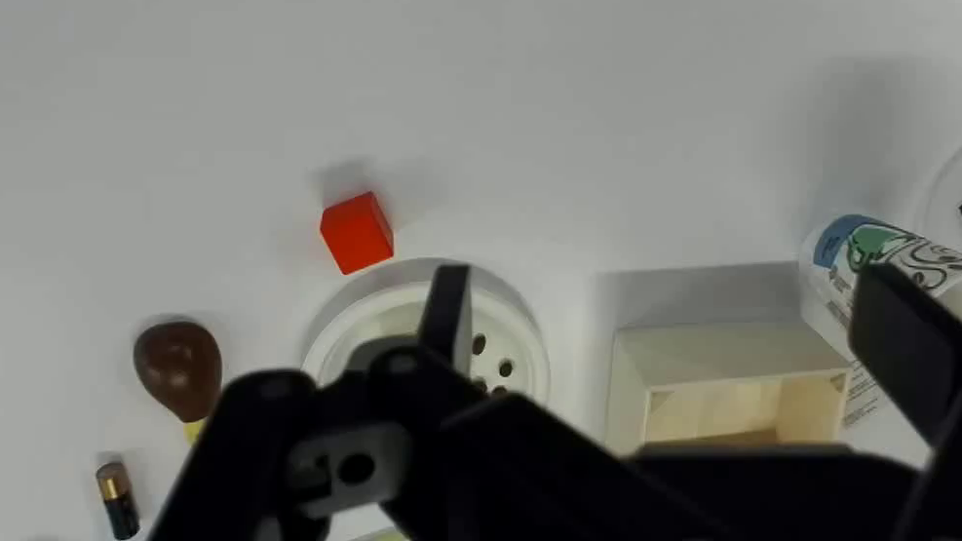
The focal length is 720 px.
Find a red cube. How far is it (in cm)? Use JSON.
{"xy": [355, 230], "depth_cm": 37.1}
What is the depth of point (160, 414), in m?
0.422
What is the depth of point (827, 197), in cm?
44.6
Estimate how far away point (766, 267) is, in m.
0.458
